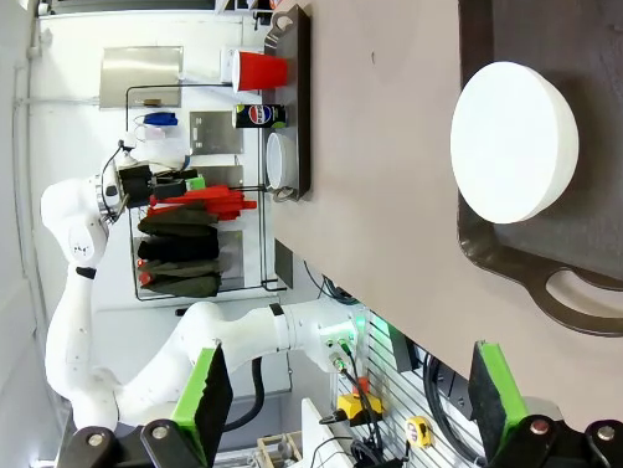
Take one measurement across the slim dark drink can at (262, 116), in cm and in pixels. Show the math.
True size ~ 11.4 cm
Edges: (232, 116), (284, 116)
Apparent size = 284 - 232 = 52 px
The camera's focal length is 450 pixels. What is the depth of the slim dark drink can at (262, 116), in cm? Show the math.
Distance from the camera = focal length * true size / apparent size = 450 * 11.4 / 52 = 98.7 cm
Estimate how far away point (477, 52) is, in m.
0.363
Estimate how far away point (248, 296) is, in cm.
450.0
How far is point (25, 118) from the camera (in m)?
3.297
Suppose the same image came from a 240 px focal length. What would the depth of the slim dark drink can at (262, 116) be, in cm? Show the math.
Distance from the camera = focal length * true size / apparent size = 240 * 11.4 / 52 = 52.6 cm
